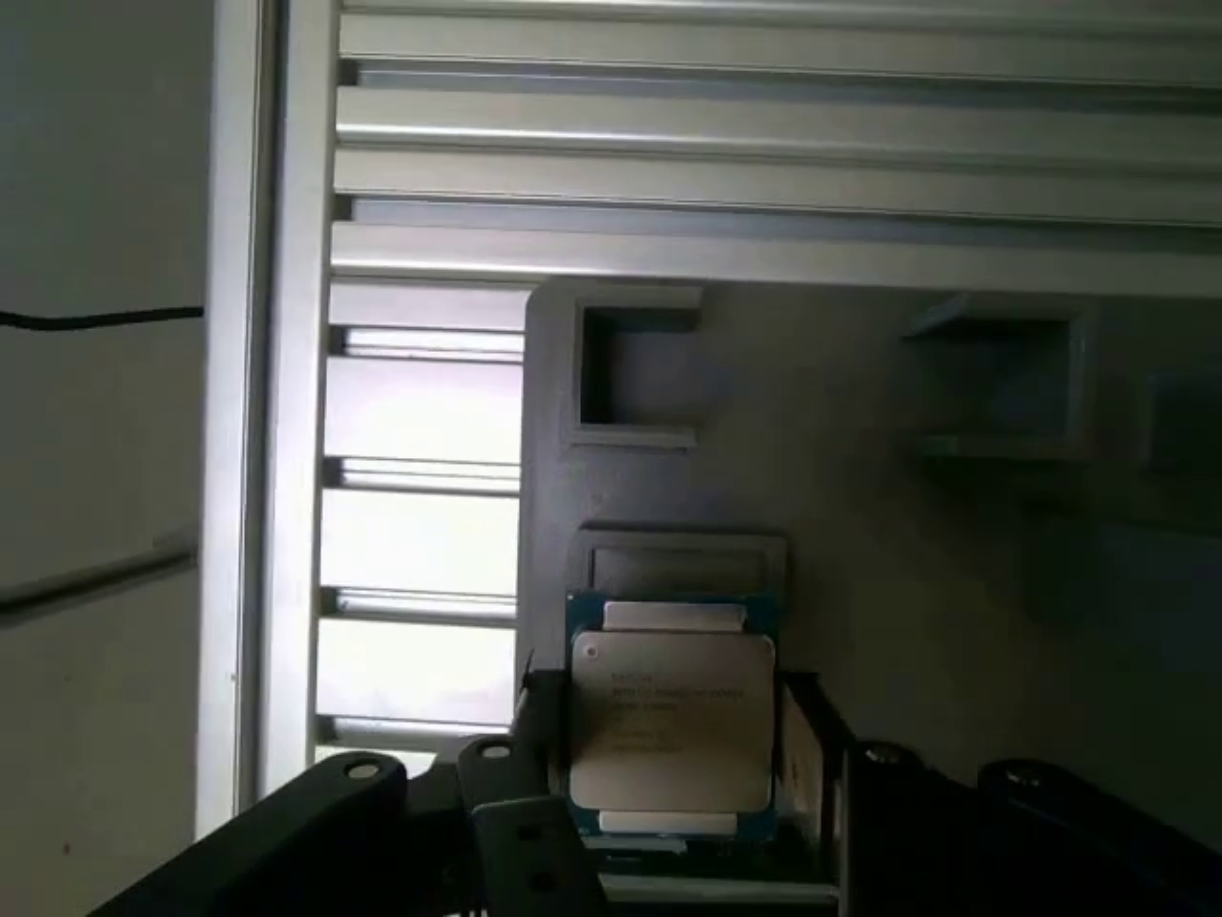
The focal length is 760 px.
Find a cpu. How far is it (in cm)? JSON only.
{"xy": [673, 734], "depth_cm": 15.7}
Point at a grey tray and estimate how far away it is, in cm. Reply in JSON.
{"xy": [860, 476], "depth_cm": 21.7}
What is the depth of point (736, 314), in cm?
21.8
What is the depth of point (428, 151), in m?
0.224
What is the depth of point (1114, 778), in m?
0.219
